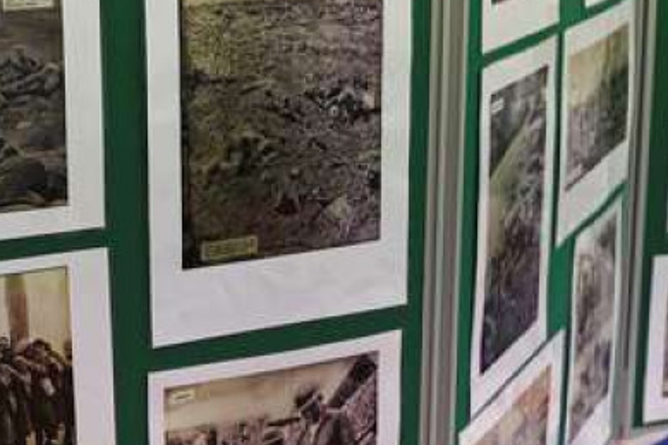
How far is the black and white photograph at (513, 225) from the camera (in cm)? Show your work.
Endpoints: (518, 52), (506, 380)
True span ≈ 32.6 cm
Span in the image = √((518 - 506)² + (380 - 52)²) = 328 px
Focal length ≈ 1500 px
Depth = focal length × true span / span in the image = 1500 × 32.6 / 328 = 149.1 cm
